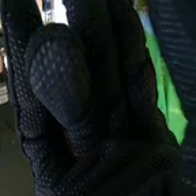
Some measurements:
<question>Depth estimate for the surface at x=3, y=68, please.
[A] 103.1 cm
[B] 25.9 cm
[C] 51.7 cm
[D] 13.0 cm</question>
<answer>C</answer>
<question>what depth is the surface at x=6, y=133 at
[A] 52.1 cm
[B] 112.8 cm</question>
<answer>A</answer>
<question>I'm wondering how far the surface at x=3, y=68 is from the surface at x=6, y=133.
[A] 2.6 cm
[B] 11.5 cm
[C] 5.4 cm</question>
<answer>B</answer>
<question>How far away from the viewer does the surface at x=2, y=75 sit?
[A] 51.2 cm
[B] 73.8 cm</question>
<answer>A</answer>
